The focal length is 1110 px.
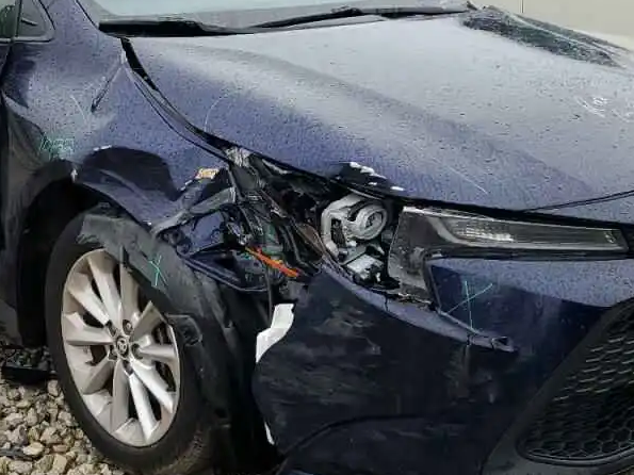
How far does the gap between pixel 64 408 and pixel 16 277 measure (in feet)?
1.59

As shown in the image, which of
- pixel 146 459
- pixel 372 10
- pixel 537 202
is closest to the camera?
pixel 537 202

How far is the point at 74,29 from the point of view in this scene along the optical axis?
9.49ft

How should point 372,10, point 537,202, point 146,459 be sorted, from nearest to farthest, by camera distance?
1. point 537,202
2. point 146,459
3. point 372,10

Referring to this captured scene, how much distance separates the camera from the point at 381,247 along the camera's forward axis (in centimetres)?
236

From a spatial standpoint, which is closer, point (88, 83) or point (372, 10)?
point (88, 83)

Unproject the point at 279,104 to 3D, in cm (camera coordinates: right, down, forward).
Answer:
(-9, -30, 254)

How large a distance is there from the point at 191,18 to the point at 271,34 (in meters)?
0.23

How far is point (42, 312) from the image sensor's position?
3.10m

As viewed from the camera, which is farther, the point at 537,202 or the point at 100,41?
the point at 100,41

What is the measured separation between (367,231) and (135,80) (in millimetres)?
762

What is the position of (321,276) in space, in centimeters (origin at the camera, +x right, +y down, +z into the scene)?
(1, 8, 235)

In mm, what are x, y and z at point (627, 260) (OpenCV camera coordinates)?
(641, 48, 2381)

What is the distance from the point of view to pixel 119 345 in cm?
282

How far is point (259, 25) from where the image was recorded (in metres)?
3.09

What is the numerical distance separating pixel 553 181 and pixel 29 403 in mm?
1763

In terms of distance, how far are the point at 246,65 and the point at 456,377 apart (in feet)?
3.16

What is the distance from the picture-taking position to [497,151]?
245 centimetres

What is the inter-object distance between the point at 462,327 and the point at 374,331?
178 mm

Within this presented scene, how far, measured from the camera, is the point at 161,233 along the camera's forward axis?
8.40ft

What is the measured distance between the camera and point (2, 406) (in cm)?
330

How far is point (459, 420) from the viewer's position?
2316 millimetres
